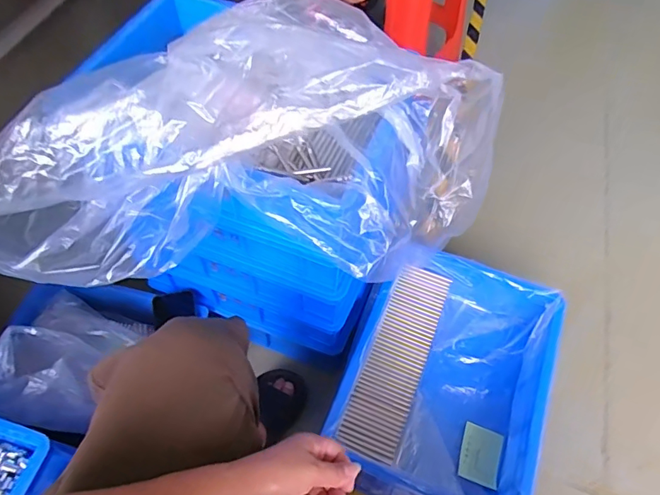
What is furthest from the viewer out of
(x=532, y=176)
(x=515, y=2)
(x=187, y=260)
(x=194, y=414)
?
(x=515, y=2)

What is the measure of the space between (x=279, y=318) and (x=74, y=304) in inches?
15.01

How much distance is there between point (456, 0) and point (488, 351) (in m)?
0.952

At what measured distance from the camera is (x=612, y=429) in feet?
2.883

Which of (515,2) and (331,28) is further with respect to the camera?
(515,2)

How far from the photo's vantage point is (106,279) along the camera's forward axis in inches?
21.31

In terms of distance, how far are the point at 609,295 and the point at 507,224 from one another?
0.308 metres

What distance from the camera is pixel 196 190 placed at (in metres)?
0.520

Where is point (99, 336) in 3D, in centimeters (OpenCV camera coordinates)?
(-40.3, 15.8, 83.2)

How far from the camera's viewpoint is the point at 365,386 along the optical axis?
74.5cm

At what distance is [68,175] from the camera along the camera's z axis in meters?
0.564

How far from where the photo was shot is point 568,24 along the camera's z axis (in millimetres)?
1978

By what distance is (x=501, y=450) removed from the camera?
0.741 m

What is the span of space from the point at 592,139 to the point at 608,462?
922mm

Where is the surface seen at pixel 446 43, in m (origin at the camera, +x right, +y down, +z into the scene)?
(0.325, -0.561, 1.376)

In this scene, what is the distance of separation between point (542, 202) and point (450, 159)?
0.769 metres

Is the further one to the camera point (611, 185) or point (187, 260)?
point (611, 185)

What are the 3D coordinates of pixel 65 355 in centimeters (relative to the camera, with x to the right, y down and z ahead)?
(-38.8, 16.2, 69.7)

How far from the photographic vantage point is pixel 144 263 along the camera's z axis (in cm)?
53.9

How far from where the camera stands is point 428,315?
0.838 meters

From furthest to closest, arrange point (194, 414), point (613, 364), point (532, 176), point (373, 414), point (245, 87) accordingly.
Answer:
point (532, 176) → point (613, 364) → point (373, 414) → point (245, 87) → point (194, 414)

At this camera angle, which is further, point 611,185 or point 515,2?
point 515,2

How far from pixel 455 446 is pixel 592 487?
0.947ft
